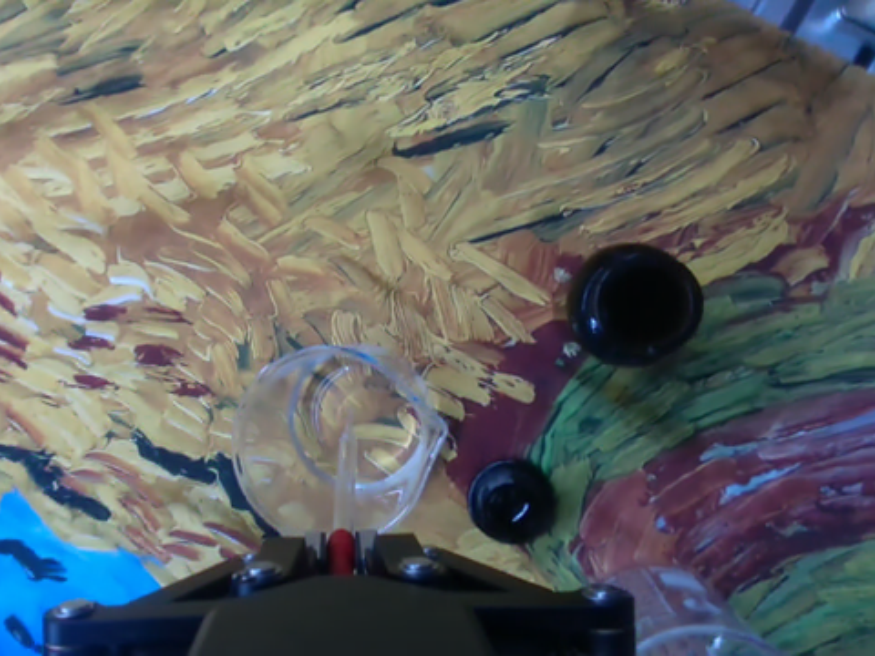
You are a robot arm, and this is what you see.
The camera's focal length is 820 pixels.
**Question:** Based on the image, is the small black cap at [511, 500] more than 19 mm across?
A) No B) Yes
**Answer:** B

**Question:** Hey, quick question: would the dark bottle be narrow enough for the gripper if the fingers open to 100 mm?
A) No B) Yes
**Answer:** B

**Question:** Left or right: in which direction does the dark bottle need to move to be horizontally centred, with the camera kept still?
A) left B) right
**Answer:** A

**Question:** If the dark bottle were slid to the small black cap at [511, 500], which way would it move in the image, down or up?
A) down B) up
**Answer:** A

